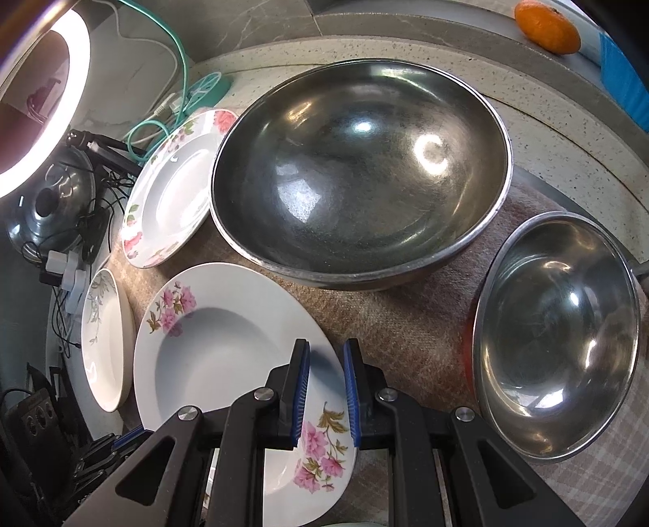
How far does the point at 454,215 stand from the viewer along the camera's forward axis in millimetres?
100

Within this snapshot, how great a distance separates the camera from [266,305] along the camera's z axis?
14.2 cm

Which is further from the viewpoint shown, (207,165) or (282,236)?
(207,165)

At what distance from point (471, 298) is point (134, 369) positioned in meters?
0.27

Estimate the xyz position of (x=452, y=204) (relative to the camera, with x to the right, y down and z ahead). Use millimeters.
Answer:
(59, -36, 103)

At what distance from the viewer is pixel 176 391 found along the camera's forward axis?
0.17 m

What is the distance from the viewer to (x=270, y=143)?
0.433 ft

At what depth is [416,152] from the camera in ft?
0.38

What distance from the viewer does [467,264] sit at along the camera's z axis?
13.2cm

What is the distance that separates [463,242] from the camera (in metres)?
0.07

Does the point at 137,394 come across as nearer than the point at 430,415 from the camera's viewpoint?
No

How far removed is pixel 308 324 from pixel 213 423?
0.239 ft

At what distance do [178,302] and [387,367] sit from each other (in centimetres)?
15.5

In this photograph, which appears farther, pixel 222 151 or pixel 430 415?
pixel 222 151

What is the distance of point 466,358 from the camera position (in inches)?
4.75

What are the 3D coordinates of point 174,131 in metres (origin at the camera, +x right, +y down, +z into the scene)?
(-0.181, -0.180, 0.220)

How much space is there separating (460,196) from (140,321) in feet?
1.00

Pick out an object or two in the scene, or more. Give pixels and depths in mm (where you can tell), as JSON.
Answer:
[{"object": "orange", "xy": [547, 26]}, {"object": "large steel bowl", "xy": [357, 170], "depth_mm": 129}, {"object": "smaller steel bowl", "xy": [555, 335]}]
